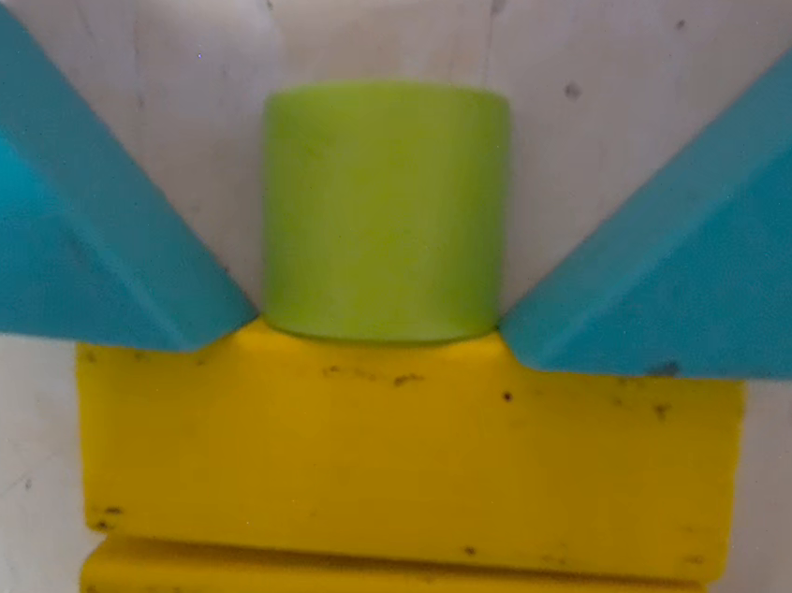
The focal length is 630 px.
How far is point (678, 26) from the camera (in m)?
0.088
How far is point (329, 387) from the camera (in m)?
0.086
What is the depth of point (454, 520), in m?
0.088
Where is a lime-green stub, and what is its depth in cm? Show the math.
Position in the image: (385, 211)
Edges: (263, 208), (505, 215)
Size in pixels = √((505 − 263)² + (215 − 208)²) = 242 px
Real size ≈ 3.3 cm
Depth = focal length × real size ÷ size in pixels = 630 × 3.3 ÷ 242 = 8.6 cm
